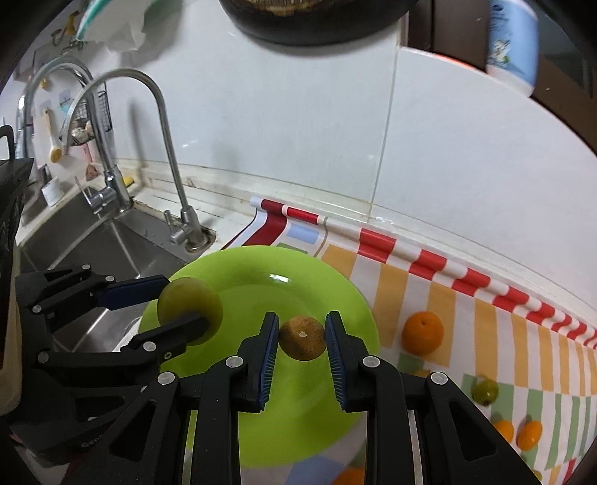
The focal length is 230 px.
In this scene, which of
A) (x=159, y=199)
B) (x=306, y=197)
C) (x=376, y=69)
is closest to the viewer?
(x=376, y=69)

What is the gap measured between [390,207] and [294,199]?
0.12 m

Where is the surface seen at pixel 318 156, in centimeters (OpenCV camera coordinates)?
(1.9, -11.7, 25.0)

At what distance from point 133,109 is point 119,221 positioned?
24.9cm

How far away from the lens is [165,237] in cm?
32.7

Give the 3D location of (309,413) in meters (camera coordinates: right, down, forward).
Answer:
(0.006, 0.117, 0.143)

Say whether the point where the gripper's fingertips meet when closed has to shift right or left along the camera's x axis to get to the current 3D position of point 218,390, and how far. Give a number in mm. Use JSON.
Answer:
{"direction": "left", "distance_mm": 27}

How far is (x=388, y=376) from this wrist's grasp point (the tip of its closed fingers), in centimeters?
7.0

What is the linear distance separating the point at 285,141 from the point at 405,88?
0.15 m

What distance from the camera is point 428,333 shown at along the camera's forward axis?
0.17 m

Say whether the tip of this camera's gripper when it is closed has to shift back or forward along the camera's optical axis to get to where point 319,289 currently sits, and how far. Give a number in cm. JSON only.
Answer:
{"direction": "forward", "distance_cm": 9.9}

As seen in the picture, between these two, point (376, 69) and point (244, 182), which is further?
point (244, 182)

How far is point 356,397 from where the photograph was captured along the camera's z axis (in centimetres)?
6.2

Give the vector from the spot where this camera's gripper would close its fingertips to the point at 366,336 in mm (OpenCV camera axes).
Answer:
(55, 33, 57)

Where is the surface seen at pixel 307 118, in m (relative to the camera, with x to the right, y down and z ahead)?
(0.006, -0.154, 0.223)

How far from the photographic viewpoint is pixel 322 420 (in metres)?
0.14

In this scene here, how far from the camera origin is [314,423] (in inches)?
5.33

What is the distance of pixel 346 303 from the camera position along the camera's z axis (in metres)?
0.21

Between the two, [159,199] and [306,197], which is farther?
[159,199]

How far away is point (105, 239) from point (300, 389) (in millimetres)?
450

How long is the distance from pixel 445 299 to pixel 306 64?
307mm

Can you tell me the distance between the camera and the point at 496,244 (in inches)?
8.00

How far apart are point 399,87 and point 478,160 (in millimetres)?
106

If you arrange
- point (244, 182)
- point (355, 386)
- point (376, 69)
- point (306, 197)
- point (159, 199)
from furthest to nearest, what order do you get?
1. point (159, 199)
2. point (244, 182)
3. point (306, 197)
4. point (376, 69)
5. point (355, 386)

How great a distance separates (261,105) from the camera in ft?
0.76

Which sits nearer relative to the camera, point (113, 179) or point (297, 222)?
point (297, 222)

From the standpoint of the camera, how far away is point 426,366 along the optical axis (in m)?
0.18
